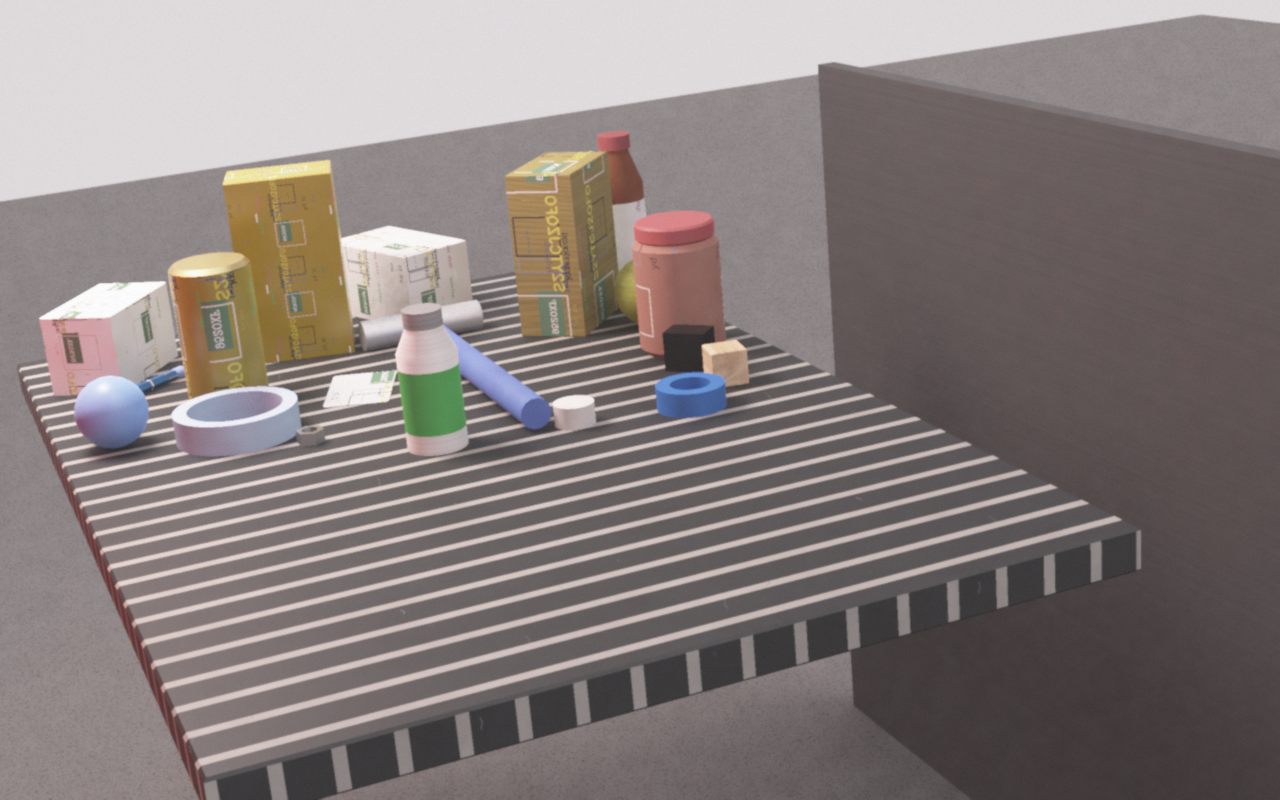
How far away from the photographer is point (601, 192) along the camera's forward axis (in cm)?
171.9

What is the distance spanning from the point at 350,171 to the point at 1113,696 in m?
4.400

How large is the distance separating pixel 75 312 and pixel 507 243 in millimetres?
3105

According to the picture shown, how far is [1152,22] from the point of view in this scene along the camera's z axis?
736.9 cm

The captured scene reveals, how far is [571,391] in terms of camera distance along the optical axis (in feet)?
5.060

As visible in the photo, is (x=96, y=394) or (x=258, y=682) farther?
(x=96, y=394)

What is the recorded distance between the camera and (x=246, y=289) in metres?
1.551

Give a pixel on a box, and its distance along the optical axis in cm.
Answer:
[404, 271], 174.0 cm

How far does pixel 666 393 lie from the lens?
1455 mm

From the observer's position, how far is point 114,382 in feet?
4.868

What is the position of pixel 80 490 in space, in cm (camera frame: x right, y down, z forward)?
(-41.6, 6.7, 141.5)

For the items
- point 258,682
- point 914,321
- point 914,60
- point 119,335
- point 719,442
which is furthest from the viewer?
point 914,60

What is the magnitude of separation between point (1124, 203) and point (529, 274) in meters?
0.515

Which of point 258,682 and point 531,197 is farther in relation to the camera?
point 531,197

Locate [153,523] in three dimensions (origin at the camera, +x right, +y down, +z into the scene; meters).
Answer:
(-0.342, 0.087, 1.335)

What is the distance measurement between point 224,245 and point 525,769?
3069 mm

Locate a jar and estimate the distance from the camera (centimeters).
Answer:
(676, 276), 157.2 centimeters

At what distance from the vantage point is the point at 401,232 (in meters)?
1.833

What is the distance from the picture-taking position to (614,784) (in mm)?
2138
